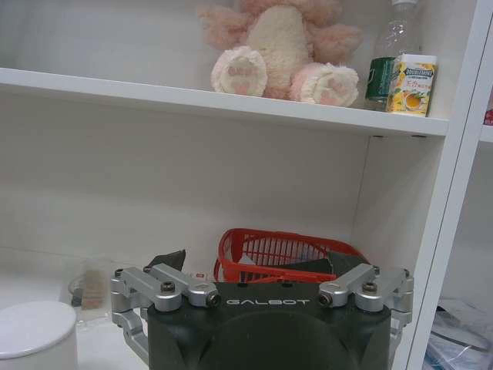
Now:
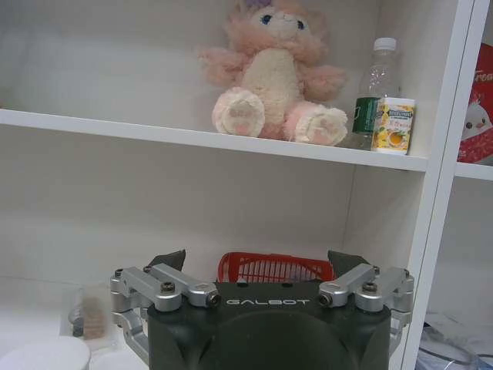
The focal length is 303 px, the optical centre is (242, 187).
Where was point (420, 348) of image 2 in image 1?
[432, 333]
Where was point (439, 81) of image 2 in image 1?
[466, 30]
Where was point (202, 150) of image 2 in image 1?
[206, 121]
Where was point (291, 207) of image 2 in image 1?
[299, 183]
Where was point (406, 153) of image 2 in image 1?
[424, 116]
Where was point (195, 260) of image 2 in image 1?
[195, 237]
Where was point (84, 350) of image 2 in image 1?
[70, 315]
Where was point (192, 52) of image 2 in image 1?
[196, 16]
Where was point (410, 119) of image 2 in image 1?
[430, 78]
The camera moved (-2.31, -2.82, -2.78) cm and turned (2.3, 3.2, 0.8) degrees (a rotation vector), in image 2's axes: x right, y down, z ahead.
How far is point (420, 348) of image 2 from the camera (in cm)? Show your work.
Same point in image 1: (432, 333)
Lens distortion: small
With the camera's turn undone = (432, 333) rotated by (-2.3, -3.2, -0.8) degrees = (415, 341)
Disparity in y = 341 - 348 = -7 px, too small to triangulate
Depth by eye ~ 47.1 cm
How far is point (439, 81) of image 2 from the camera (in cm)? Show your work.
Same point in image 1: (466, 30)
Lens distortion: small
With the camera's turn undone = (466, 30) rotated by (-2.3, -3.2, -0.8) degrees = (435, 48)
Disparity in y = 48 - 81 = -33 px
Pixels from centre = 48 - 187 = -139 px
Depth = (focal length * move down - pixels from centre * move ahead) / disparity = (303 * (-2.82) - (-139) * (-2.78)) / (-33) = (-854.46 - 386.42) / (-33) = -1240.88 / (-33) = 37.6 cm
